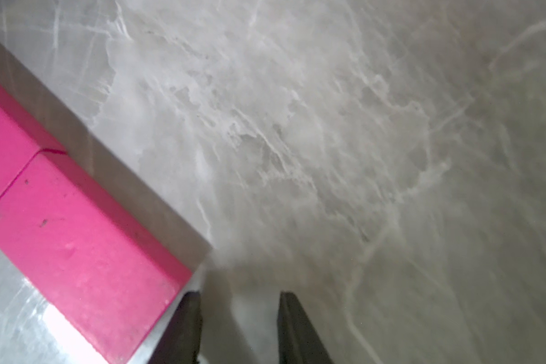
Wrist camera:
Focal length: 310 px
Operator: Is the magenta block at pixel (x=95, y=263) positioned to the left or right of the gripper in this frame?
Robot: left
